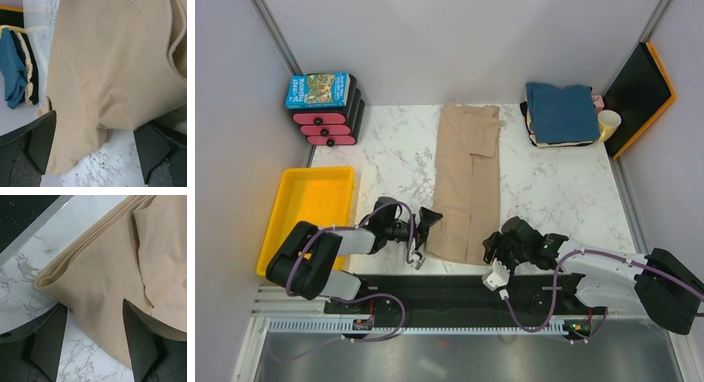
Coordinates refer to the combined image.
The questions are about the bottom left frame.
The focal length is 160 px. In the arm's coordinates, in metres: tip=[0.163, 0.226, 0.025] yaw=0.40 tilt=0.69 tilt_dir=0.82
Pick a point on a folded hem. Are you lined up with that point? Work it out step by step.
Folded hem: pixel (70, 283)
Where the gripper would land if lowered vertically: (87, 299)
Gap right in the image ≈ -0.017 m
Gap up in the image ≈ 0.027 m
Image right, in the arm's axes = (cos(yaw), sin(yaw)) = (cos(0.40), sin(0.40)) = (0.921, 0.389)
Image up, in the arm's axes = (-sin(yaw), cos(yaw)) = (-0.389, 0.921)
Move = gap right × image right + gap up × image up = -0.017 × (0.921, 0.389) + 0.027 × (-0.389, 0.921) = (-0.026, 0.018) m
New position = tip + move = (0.163, 0.226) + (-0.026, 0.018) = (0.137, 0.244) m
Distance to move = √((-0.026)² + 0.018²) = 0.032 m
Lined up (within 0.02 m)? 0.032 ≥ 0.02, so no
